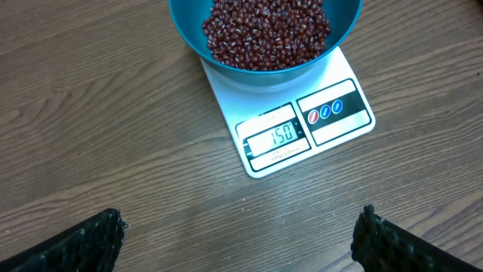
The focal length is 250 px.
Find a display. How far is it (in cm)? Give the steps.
Position in the image: (281, 135)
Endpoints: (251, 148), (294, 129)
Size in pixels = √((294 - 251)² + (148 - 129)²) = 47 px
Real size ≈ 5.2 cm
Distance from the camera = focal length × real size / size in pixels = 250 × 5.2 / 47 = 27.7 cm
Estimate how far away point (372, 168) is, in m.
0.269
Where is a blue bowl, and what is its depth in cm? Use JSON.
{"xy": [190, 10], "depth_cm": 24.3}
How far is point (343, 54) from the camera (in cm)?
30.3
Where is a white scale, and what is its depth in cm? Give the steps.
Position in the image: (290, 122)
Endpoints: (226, 121), (352, 69)
Size in pixels = √((352 - 226)² + (121 - 69)²) = 136 px
Real size ≈ 15.2 cm
Distance from the camera = focal length × real size / size in pixels = 250 × 15.2 / 136 = 27.9 cm
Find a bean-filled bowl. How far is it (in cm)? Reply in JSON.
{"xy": [260, 40], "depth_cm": 24.6}
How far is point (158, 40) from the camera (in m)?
0.322
